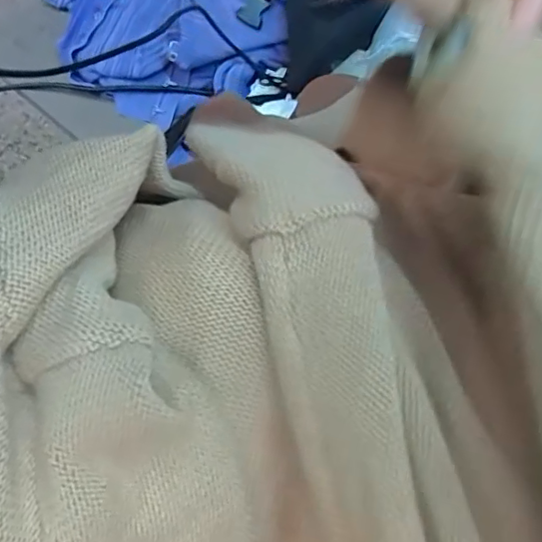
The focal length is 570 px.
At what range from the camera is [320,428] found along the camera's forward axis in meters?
0.20

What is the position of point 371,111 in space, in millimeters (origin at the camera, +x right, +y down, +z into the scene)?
(58, -92, 329)

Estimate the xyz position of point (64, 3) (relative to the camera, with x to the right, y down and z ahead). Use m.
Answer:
(-0.287, -0.372, 0.761)

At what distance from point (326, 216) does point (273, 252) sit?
0.02 metres

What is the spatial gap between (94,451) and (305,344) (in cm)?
7.7

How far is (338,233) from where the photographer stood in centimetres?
20.8

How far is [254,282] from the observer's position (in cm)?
21.6

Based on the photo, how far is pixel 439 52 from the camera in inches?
7.72

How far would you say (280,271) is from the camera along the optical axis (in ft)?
0.68

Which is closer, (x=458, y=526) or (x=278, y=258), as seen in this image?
(x=458, y=526)

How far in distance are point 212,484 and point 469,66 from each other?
17.0 cm

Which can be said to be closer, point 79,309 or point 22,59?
point 79,309

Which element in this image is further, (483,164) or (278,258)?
(278,258)

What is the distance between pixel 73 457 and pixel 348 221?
122 mm

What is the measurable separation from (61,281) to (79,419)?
1.99 inches

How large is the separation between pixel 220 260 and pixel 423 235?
9.6cm

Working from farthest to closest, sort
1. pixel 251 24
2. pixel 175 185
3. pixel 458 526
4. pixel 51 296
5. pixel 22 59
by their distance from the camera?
pixel 22 59 → pixel 251 24 → pixel 175 185 → pixel 51 296 → pixel 458 526

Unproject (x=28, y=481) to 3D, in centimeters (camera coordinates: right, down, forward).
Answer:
(-8.2, 7.1, 19.6)

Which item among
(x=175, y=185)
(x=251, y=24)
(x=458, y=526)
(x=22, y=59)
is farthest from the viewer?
(x=22, y=59)

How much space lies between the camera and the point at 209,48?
0.65 meters

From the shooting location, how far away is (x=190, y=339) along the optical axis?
211 mm

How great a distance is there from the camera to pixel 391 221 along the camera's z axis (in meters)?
0.27

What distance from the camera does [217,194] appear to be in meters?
0.27
